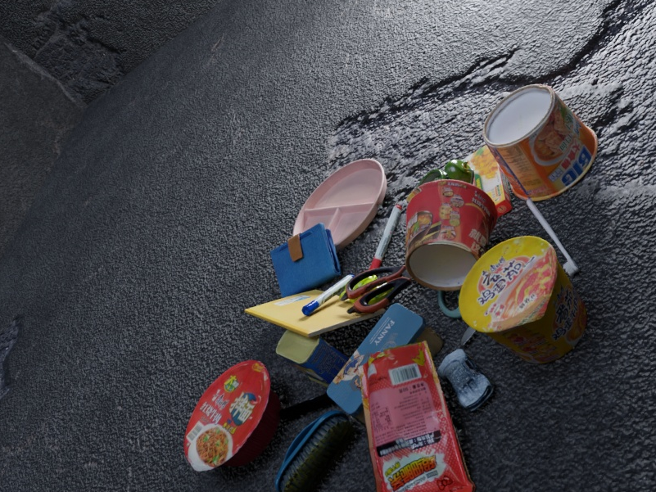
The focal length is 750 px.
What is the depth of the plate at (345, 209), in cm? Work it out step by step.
Opposite edges: (361, 159), (301, 232)
Real size ~ 18.1 cm
Size in pixels = sqrt((361 - 301)**2 + (232 - 159)**2) = 94 px
Depth = focal length * real size / size in pixels = 750 * 18.1 / 94 = 144.4 cm
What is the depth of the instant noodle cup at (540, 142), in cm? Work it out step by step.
Opposite edges: (510, 92), (566, 190)
Real size ~ 16.8 cm
Size in pixels = sqrt((566 - 510)**2 + (190 - 92)**2) = 113 px
Depth = focal length * real size / size in pixels = 750 * 16.8 / 113 = 111.5 cm
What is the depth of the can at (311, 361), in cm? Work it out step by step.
Opposite edges: (282, 334), (337, 374)
Real size ~ 10.5 cm
Size in pixels = sqrt((337 - 282)**2 + (374 - 334)**2) = 68 px
Depth = focal length * real size / size in pixels = 750 * 10.5 / 68 = 115.8 cm
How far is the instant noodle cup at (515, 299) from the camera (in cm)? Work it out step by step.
Opposite edges: (494, 246), (555, 360)
Real size ~ 16.2 cm
Size in pixels = sqrt((555 - 494)**2 + (360 - 246)**2) = 129 px
Depth = focal length * real size / size in pixels = 750 * 16.2 / 129 = 94.2 cm
